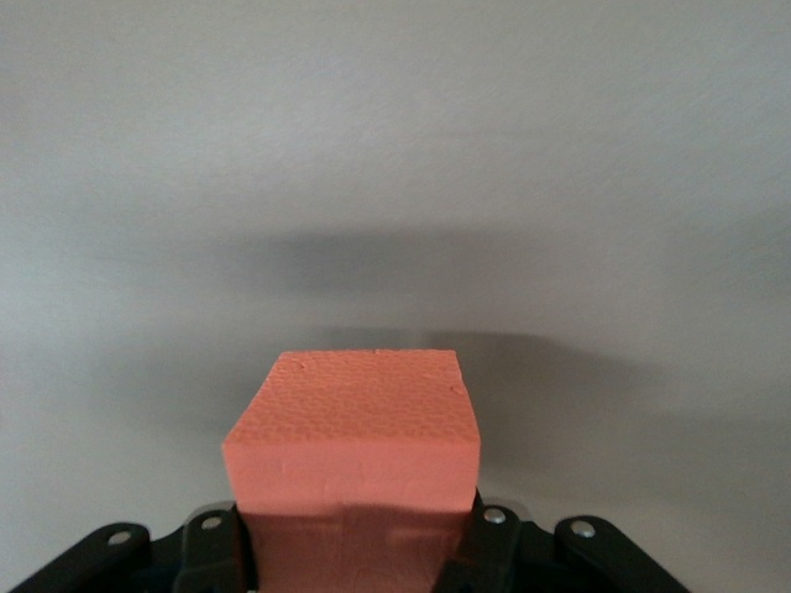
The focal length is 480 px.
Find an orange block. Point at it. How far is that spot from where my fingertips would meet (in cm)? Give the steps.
Where the fingertips would meet: pixel (367, 472), depth ~ 16.4 cm
Orange block: pixel (352, 454), depth ~ 11.2 cm
Forward = object depth - fingertip depth = 11.2 - 16.4 = -5.2 cm
Right of the fingertips ~ 0.0 cm
Down from the fingertips ~ -2.3 cm
Distance = sqrt(forward**2 + right**2 + down**2) = sqrt((-5.2)**2 + 0.0**2 + (-2.3)**2) = 5.7 cm
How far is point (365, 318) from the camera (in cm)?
23.3
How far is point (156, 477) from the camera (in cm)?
30.8
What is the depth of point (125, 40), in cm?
24.9
